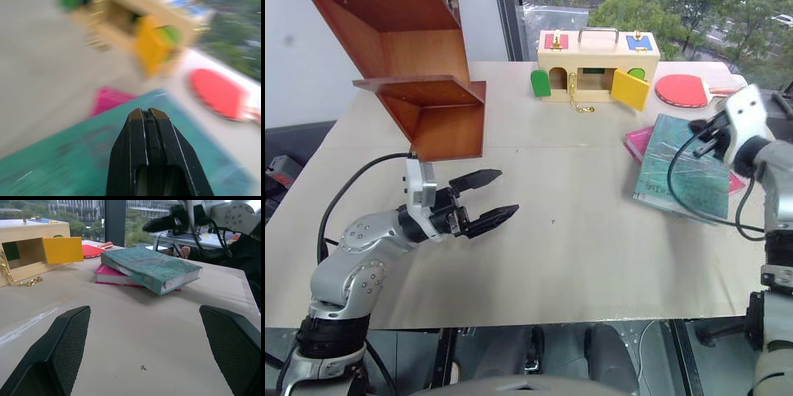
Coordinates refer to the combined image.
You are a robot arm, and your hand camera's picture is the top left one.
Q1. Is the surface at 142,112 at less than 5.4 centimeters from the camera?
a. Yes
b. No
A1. b.

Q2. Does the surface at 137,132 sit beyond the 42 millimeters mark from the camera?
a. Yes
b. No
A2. a.

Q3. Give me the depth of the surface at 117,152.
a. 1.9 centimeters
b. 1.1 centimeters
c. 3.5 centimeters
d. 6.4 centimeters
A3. d.

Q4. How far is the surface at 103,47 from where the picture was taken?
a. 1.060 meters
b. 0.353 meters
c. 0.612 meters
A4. b.

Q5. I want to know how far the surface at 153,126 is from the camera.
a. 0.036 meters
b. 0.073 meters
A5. b.

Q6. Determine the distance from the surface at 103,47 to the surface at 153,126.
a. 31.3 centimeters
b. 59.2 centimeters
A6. a.

